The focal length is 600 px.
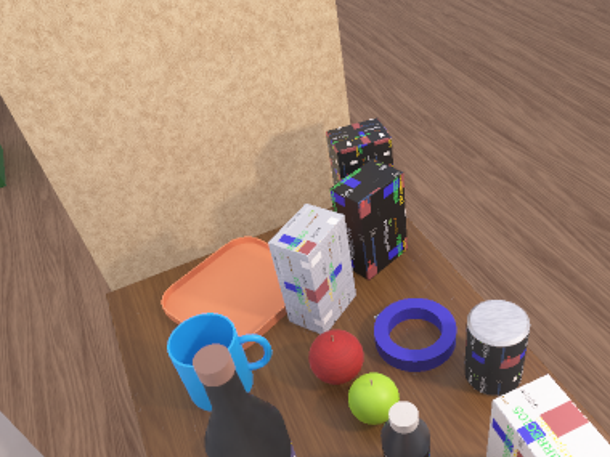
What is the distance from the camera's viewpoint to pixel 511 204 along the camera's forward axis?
83.28 inches

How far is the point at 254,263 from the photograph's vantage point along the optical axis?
100.1cm

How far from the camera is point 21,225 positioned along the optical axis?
8.167 feet

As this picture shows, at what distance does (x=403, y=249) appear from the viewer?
963 mm

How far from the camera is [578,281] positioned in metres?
1.79

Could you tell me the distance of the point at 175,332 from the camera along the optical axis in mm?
781

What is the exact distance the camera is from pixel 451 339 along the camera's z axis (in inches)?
31.04

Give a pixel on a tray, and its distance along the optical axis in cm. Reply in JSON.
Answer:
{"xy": [231, 289], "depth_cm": 96.2}

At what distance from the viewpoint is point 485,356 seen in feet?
2.26
